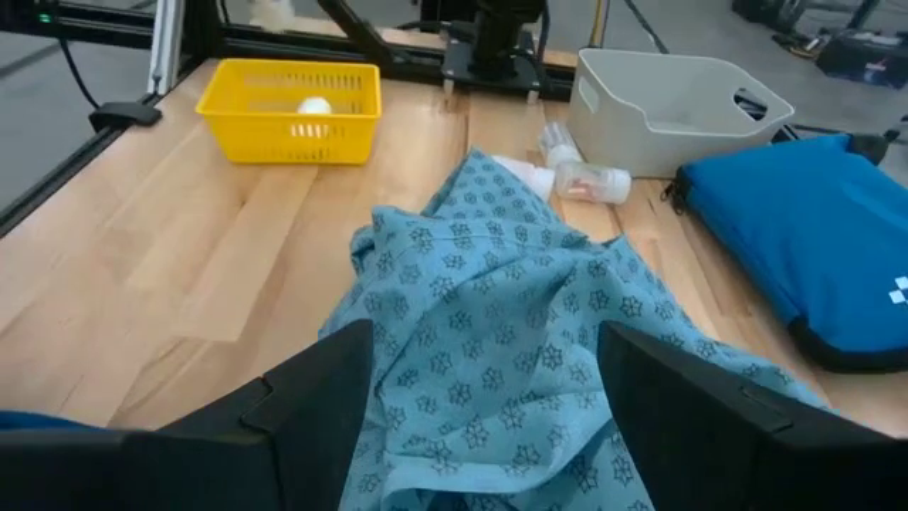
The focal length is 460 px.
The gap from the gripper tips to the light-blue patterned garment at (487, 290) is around 0.08 m.
